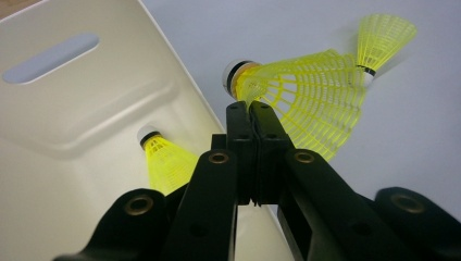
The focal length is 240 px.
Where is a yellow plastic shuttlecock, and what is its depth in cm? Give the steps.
Pixel: (172, 162)
Opposite edges: (149, 178), (172, 143)
Span in pixels = √((172 − 149)² + (178 − 143)²) = 42 px
Physical span ≈ 4.9 cm
Distance = focal length × physical span / span in pixels = 240 × 4.9 / 42 = 28.0 cm
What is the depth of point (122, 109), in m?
0.30
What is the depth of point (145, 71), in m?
0.30
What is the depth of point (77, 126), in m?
0.29
